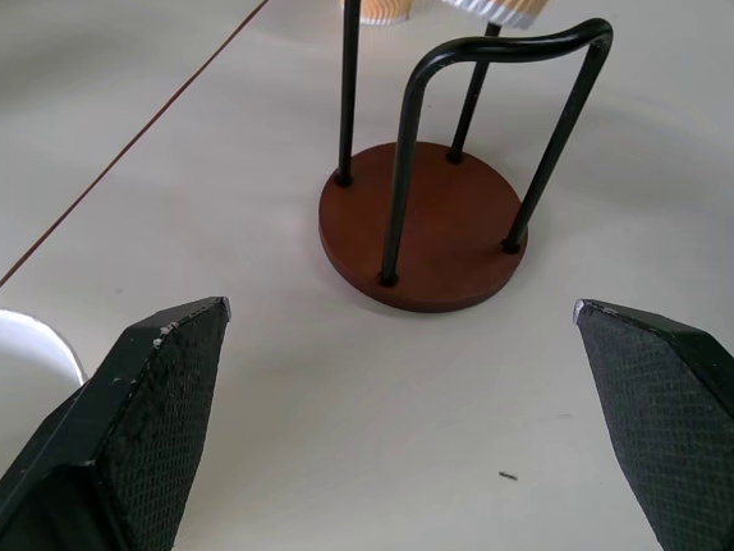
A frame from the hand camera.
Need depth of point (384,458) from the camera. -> Close to 18.8 cm.
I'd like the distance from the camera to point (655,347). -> Roughly 7.8 cm from the viewpoint.
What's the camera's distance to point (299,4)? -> 34.8 cm.
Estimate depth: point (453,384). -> I'd say 20.6 cm.
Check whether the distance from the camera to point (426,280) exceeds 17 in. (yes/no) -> No
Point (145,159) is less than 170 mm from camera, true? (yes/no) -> No
